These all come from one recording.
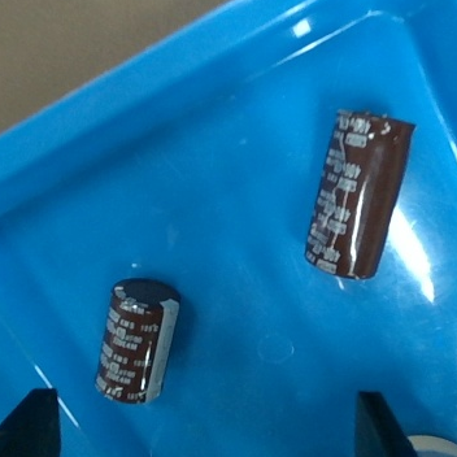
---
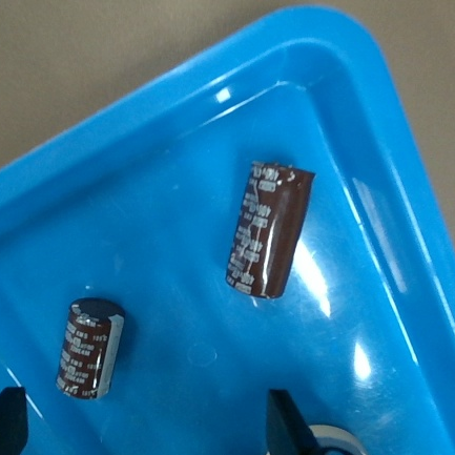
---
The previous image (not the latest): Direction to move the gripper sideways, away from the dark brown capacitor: right.
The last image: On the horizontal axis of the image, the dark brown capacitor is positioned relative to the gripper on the left.
